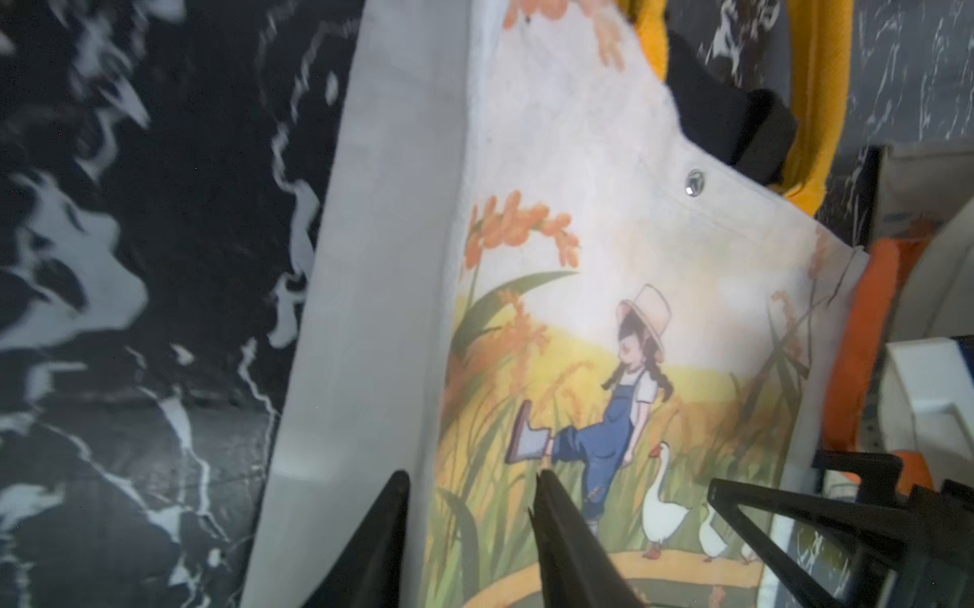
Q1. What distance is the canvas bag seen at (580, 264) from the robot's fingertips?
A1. 8.5 centimeters.

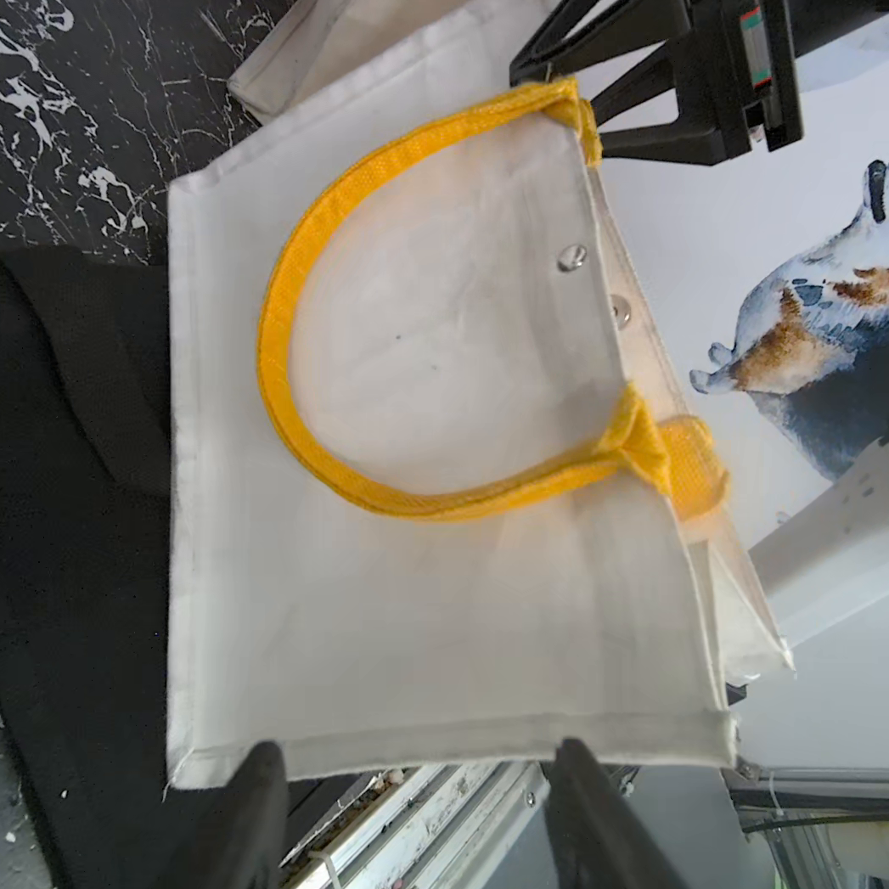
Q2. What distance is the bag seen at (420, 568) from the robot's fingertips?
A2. 11.2 centimeters.

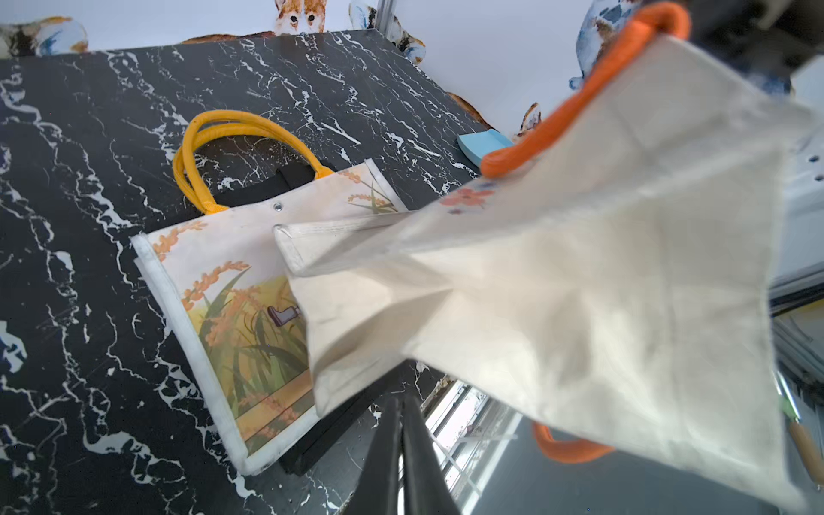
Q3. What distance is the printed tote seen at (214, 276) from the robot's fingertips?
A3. 29.9 centimeters.

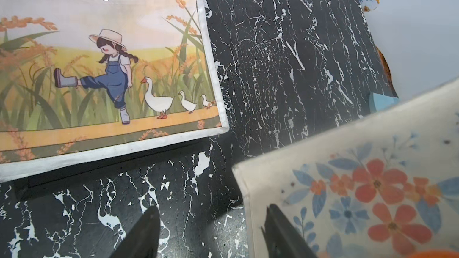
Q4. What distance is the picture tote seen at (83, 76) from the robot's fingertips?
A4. 28.4 centimeters.

